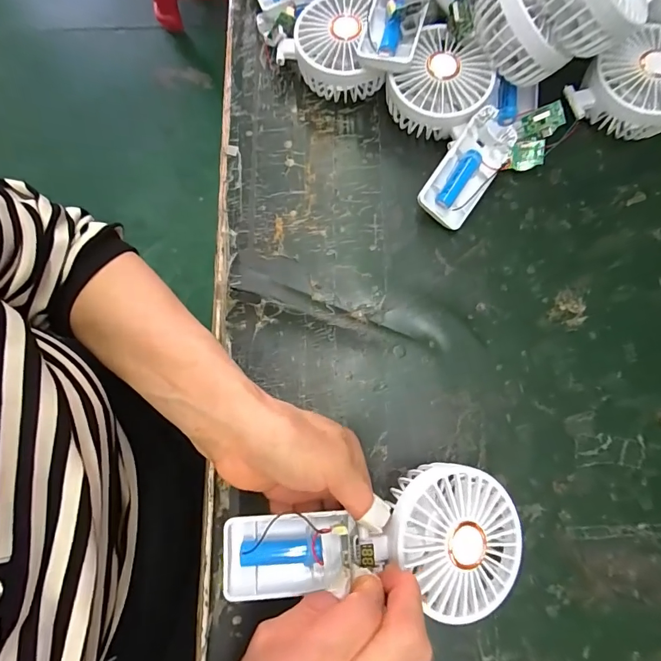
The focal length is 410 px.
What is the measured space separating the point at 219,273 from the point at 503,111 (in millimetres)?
286

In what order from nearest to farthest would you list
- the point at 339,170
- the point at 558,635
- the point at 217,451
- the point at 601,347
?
the point at 217,451
the point at 558,635
the point at 601,347
the point at 339,170

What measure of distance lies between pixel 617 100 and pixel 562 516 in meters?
0.330

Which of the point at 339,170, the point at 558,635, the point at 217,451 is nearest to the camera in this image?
the point at 217,451

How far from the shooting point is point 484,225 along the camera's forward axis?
0.351 m

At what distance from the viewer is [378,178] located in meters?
0.365

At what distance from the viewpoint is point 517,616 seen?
280 mm

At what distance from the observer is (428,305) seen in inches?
13.16

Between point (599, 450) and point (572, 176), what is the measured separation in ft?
0.764

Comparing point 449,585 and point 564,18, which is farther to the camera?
point 564,18

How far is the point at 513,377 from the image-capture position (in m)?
0.320

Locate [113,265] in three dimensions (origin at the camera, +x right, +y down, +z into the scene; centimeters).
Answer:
(-15.2, -4.6, 28.7)

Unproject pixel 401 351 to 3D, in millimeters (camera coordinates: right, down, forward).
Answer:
(57, 17, 326)

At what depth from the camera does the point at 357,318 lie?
0.331m

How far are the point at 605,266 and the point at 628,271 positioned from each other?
18 millimetres

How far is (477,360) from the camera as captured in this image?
0.324m

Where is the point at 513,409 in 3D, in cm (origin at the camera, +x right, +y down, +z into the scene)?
(13.9, 6.0, 31.3)

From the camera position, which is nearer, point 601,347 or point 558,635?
point 558,635

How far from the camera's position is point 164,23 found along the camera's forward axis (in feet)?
4.532

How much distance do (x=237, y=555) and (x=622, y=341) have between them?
0.324m

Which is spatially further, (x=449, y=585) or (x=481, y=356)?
(x=481, y=356)

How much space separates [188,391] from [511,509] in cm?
21.5

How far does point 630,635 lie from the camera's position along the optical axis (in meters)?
0.279
